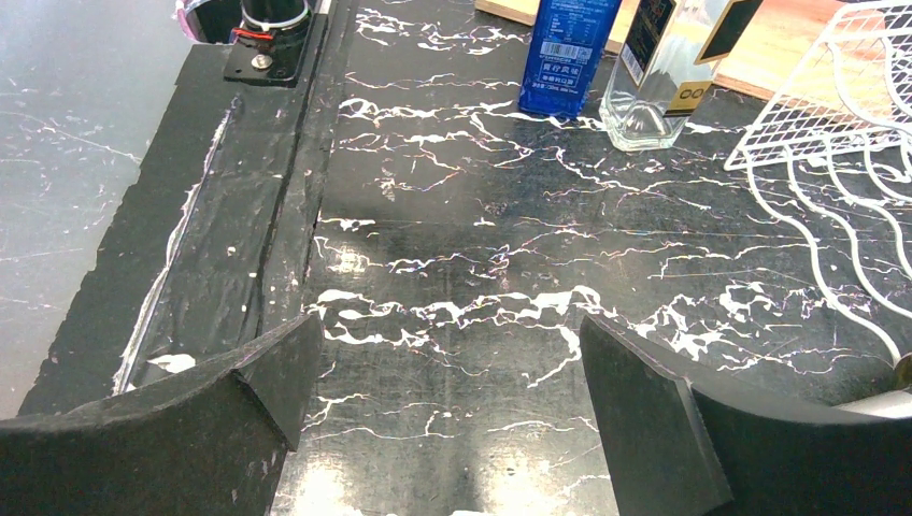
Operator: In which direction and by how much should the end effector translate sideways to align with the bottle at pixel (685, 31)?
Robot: Measured left/right from the fingertips, the bottle at pixel (685, 31) sits 16.7 cm to the right.
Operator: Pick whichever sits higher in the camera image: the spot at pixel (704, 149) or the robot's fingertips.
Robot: The spot at pixel (704, 149) is higher in the camera image.
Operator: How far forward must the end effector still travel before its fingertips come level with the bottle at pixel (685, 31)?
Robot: Depth-wise, along the approach, the bottle at pixel (685, 31) lies in front of the fingers by 25.3 cm.
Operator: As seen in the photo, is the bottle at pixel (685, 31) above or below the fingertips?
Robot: The bottle at pixel (685, 31) appears above the fingertips in the photo.
